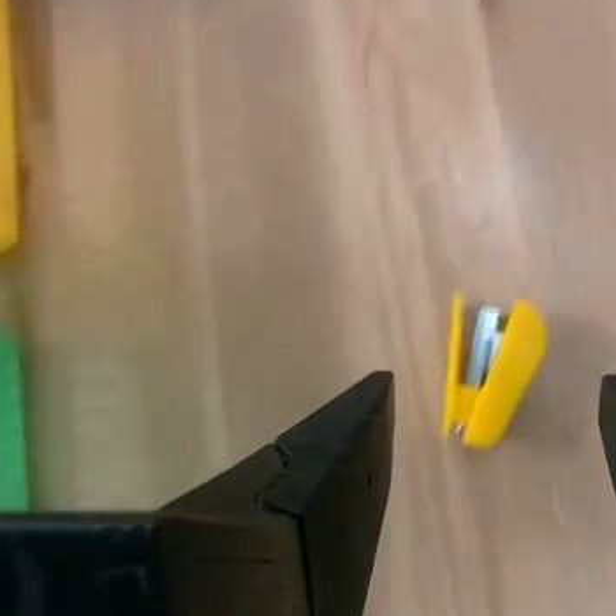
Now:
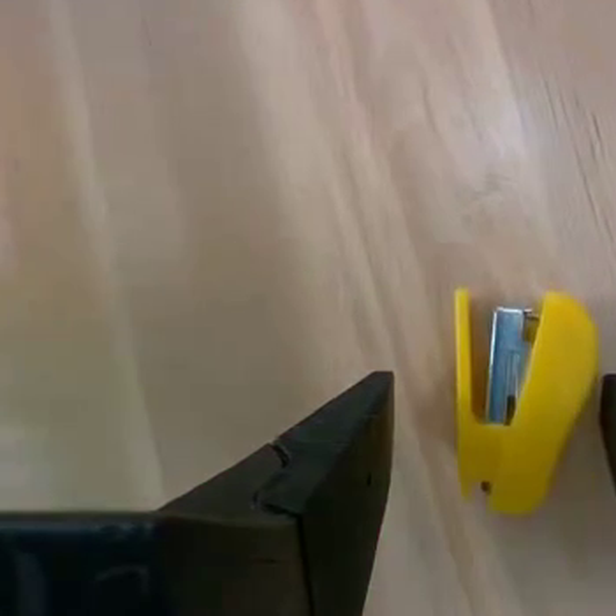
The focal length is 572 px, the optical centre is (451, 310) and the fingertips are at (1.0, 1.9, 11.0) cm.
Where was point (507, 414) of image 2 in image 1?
[481, 381]
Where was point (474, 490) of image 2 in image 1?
[453, 428]
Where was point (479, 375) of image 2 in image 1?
[464, 355]
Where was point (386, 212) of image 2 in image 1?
[409, 238]
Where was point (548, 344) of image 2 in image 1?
[513, 335]
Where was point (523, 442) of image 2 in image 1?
[490, 400]
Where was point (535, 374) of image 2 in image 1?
[503, 355]
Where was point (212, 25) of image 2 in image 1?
[296, 92]
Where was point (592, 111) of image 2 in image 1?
[562, 180]
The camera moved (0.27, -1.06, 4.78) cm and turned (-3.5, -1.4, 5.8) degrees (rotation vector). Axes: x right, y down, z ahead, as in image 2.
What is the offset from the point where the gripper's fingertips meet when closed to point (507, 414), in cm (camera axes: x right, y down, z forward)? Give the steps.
Same point in image 1: (481, 381)
Lens distortion: small
With the camera's turn undone = (481, 381) rotated by (3.5, 1.4, -5.8) degrees = (500, 342)
Shift in y = 342 − 414 = -72 px
Pixels from centre = 342 − 310 = 32 px
Depth = (focal length × move down − pixels from centre × move ahead) ÷ shift = (572 × (-1.06) − 32 × 4.78) ÷ (-72) = (-606.32 − 152.96) ÷ (-72) = -759.28 ÷ (-72) = 10.5 cm
Right of the camera = (x − centre x) × depth ÷ focal length = (507 − 451) × 10.5 ÷ 572 = 1.0 cm
Down from the camera = (y − centre y) × depth ÷ focal length = (414 − 310) × 10.5 ÷ 572 = 1.9 cm
Offset = (right, down, depth) − fingertips = (1.0, 1.9, 10.5) − (1.0, 1.9, 11.0) = (0.0, 0.0, -0.5) cm
If I closed now, would that point be between the fingertips? yes
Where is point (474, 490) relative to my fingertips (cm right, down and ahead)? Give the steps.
Same point in image 1: (453, 428)
Lens distortion: small
With the camera's turn undone = (453, 428) rotated by (3.5, 1.4, -5.8) degrees = (477, 391)
Shift in y = 391 − 490 = -99 px
Pixels from centre = 391 − 310 = 81 px
Depth = (focal length × move down − pixels from centre × move ahead) ÷ shift = (572 × (-1.06) − 81 × 4.78) ÷ (-99) = (-606.32 − 387.18) ÷ (-99) = -993.5 ÷ (-99) = 10.0 cm
Right of the camera = (x − centre x) × depth ÷ focal length = (474 − 451) × 10.0 ÷ 572 = 0.4 cm
Down from the camera = (y − centre y) × depth ÷ focal length = (490 − 310) × 10.0 ÷ 572 = 3.1 cm
Offset = (right, down, depth) − fingertips = (0.4, 3.1, 10.0) − (1.0, 1.9, 11.0) = (-0.6, 1.2, -1.0) cm
If I closed now, would that point be between the fingertips? yes
